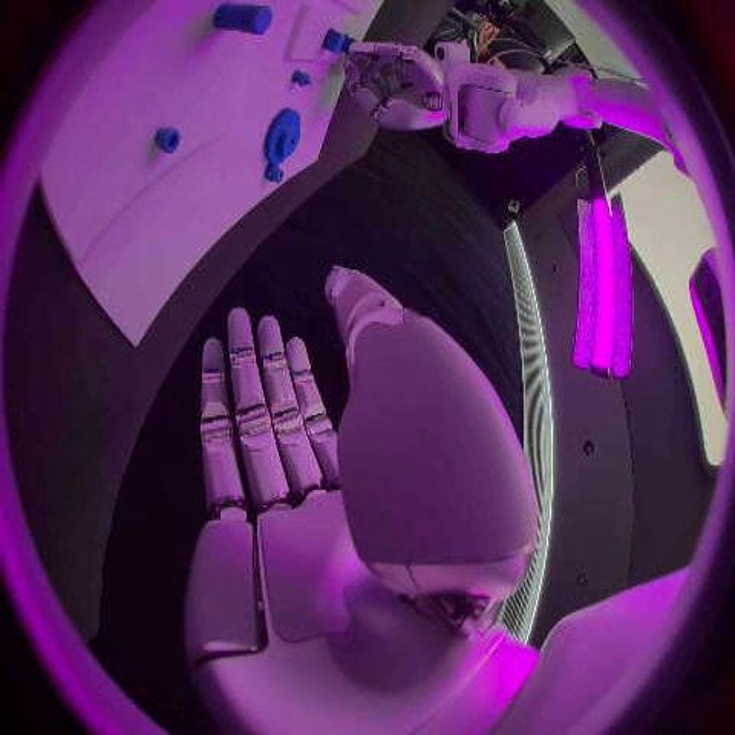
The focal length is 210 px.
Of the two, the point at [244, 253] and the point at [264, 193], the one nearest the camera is the point at [264, 193].
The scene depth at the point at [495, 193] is one hundred eighty-one centimetres.
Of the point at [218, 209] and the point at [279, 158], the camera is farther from the point at [279, 158].
